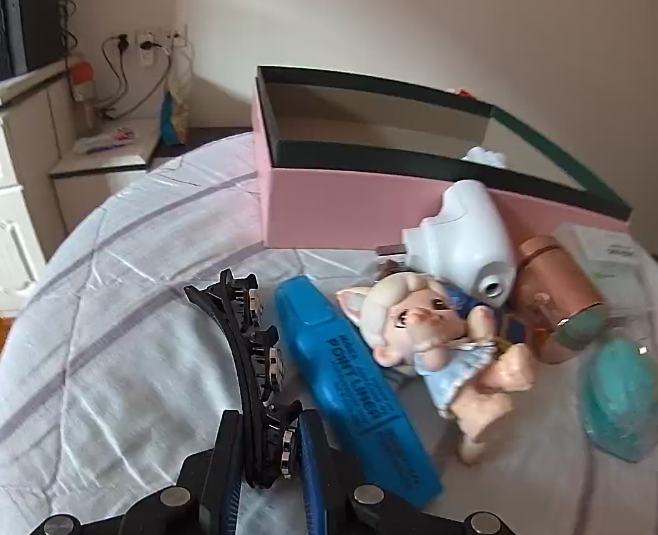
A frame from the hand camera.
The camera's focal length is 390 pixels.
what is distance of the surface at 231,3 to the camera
1.015 metres
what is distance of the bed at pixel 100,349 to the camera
0.128 metres
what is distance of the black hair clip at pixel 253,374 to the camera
0.119 metres
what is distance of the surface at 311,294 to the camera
0.155 metres
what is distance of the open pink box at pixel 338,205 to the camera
0.195 metres
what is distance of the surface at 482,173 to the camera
0.198 metres
